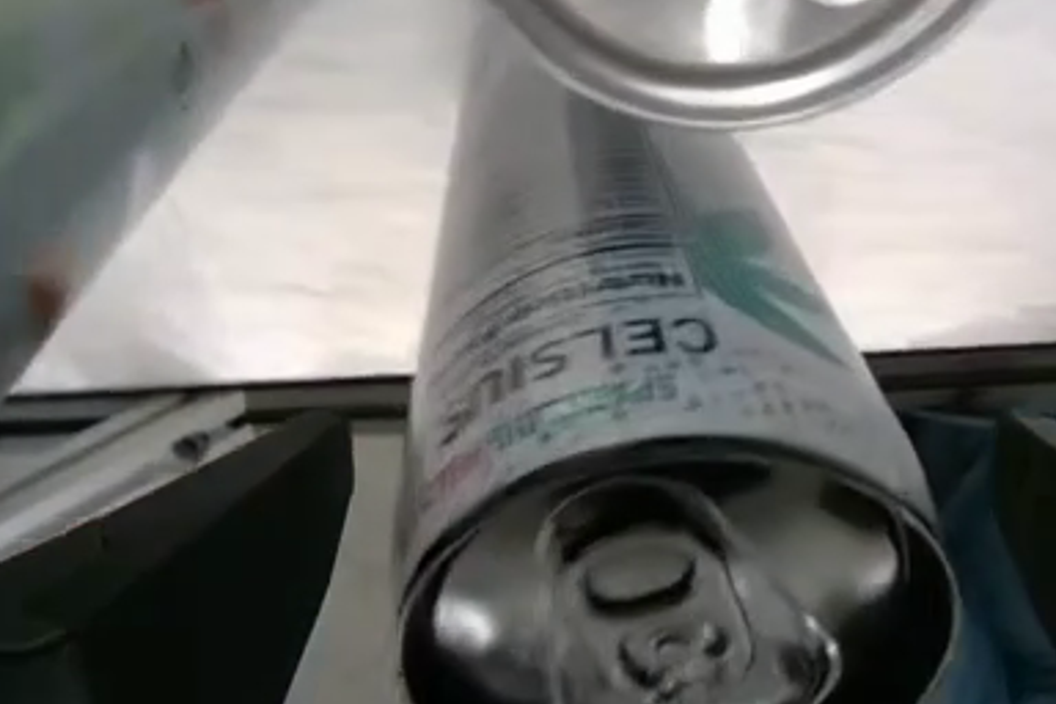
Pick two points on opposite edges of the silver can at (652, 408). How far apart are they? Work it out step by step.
Real size ≈ 4.8 cm
Opposite edges: (411, 408), (886, 408)
Size in the image = 886 - 411 = 475 px
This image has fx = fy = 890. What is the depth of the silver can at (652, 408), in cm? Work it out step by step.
Distance from the camera = focal length × real size / size in the image = 890 × 4.8 / 475 = 9.0 cm
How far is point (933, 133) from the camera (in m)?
0.226
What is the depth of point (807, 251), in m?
0.243
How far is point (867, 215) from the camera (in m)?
0.238
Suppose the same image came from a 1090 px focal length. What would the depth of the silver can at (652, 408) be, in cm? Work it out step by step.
Distance from the camera = focal length × real size / size in the image = 1090 × 4.8 / 475 = 11.0 cm
